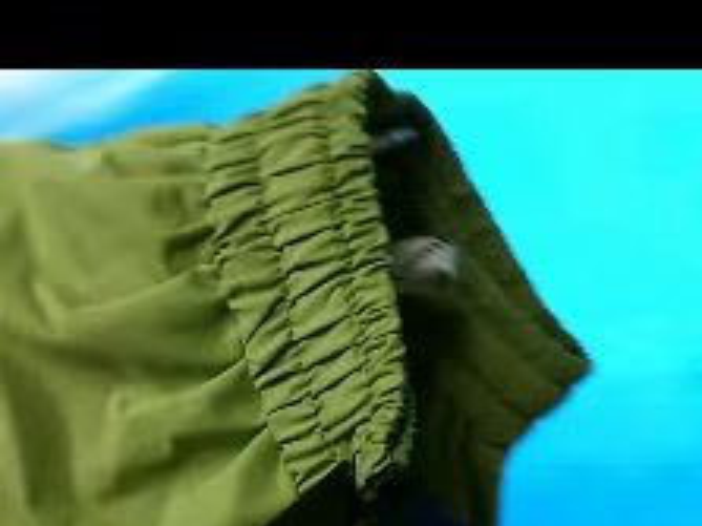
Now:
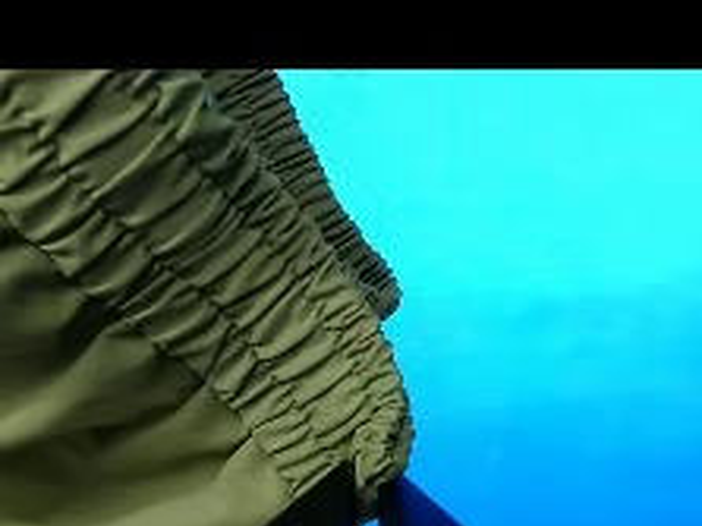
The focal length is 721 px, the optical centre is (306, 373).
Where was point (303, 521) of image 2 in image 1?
on the gripper
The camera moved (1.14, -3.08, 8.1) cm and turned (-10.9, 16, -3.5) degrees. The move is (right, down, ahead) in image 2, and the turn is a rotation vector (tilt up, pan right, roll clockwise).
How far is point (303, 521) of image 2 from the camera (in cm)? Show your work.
In image 1: it moves with the camera, so can't triangulate
Estimated depth ≈ 13.1 cm
